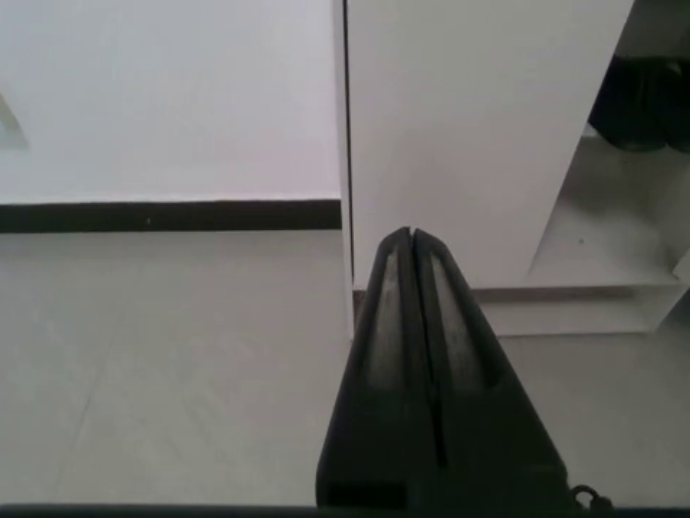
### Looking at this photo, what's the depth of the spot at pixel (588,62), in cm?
Close to 47.5cm.

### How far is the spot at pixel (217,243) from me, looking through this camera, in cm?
It's roughly 102.1cm from the lens.

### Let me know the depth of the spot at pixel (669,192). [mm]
Around 778mm.

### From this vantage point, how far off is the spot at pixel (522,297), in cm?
Close to 87.3cm.

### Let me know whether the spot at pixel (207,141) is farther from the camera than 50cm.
yep

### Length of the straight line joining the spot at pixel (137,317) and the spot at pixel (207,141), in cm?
35.4cm

